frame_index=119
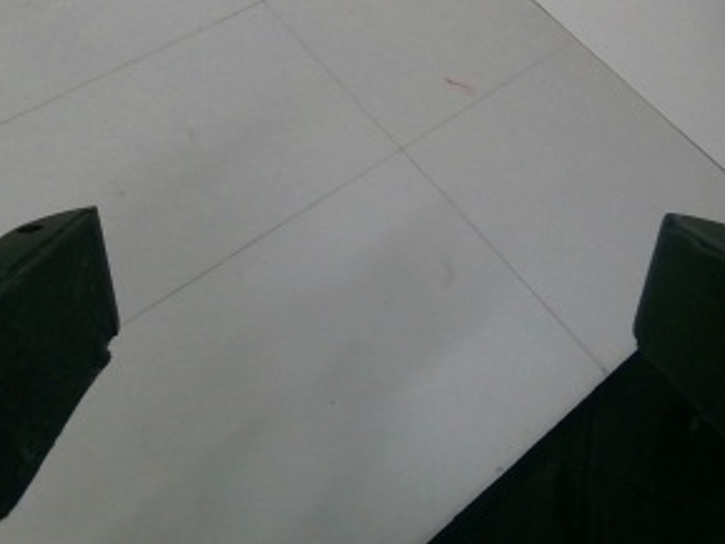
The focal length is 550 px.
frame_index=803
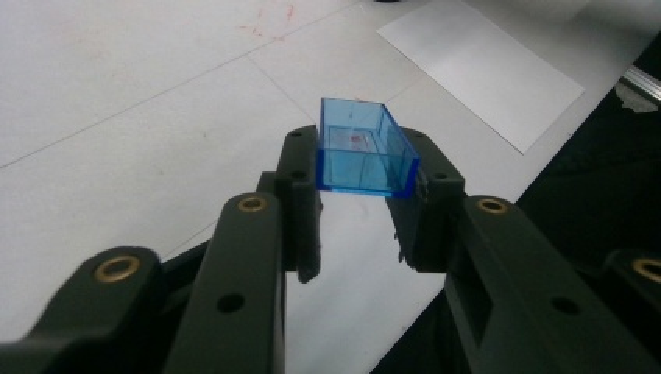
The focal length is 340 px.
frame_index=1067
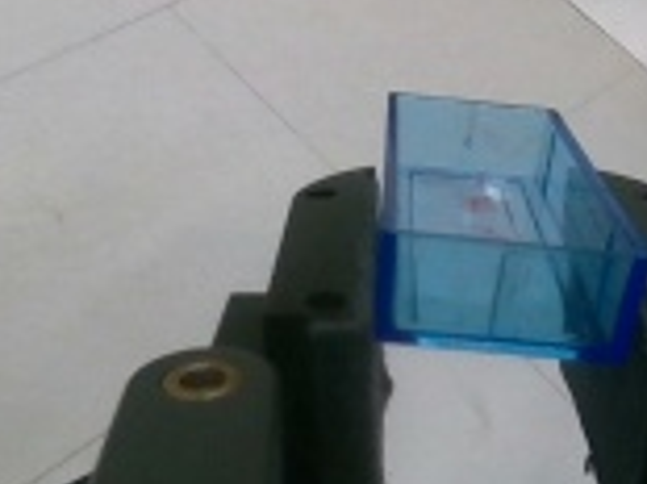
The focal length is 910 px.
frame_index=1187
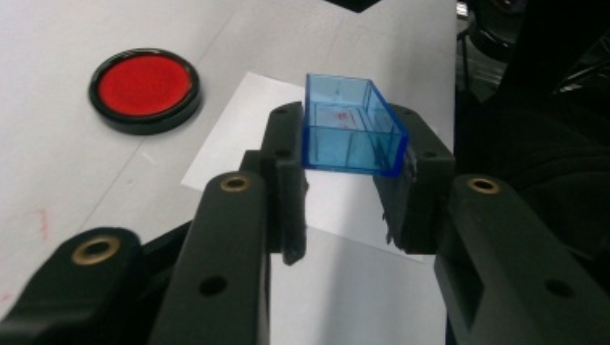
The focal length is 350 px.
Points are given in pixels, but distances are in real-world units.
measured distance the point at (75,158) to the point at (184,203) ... 7.3 cm.
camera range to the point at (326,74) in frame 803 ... 24.4 cm.
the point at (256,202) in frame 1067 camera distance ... 22.2 cm.
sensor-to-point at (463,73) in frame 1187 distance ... 125.1 cm.
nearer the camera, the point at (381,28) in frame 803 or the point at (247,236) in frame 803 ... The point at (247,236) in frame 803.
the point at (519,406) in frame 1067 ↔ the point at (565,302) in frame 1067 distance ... 11.2 cm.
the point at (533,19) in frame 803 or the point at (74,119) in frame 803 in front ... The point at (74,119) in frame 803.
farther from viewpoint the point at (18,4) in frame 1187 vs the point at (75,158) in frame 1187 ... The point at (18,4) in frame 1187.
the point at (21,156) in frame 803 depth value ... 17.9 cm.
